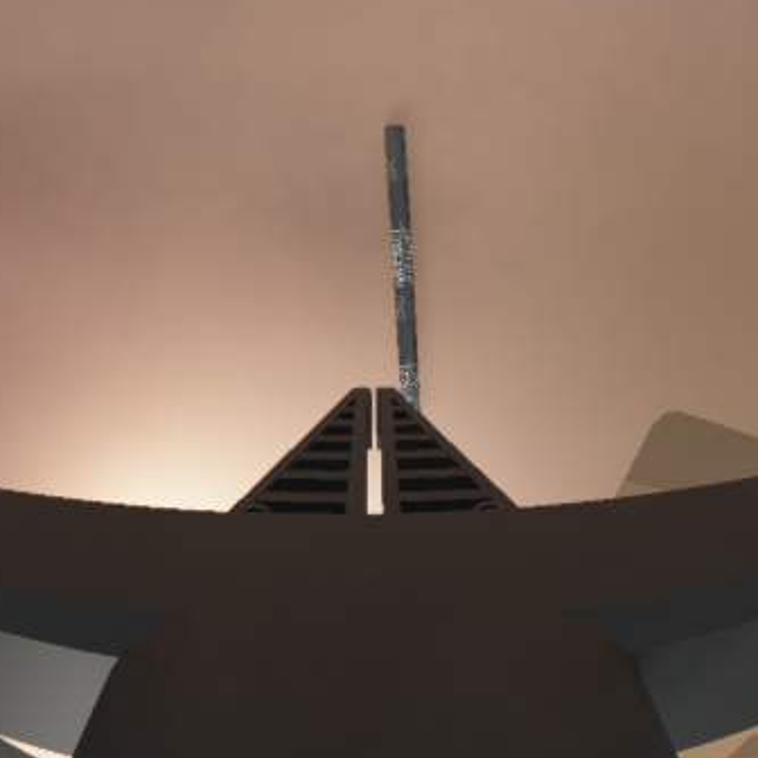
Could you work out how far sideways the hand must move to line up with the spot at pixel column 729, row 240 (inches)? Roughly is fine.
Right: 7 in.

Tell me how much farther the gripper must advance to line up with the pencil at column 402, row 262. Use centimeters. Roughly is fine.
9 cm.

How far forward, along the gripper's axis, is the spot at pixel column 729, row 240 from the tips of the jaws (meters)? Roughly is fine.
0.10 m.

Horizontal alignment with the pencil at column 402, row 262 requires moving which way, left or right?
Right.

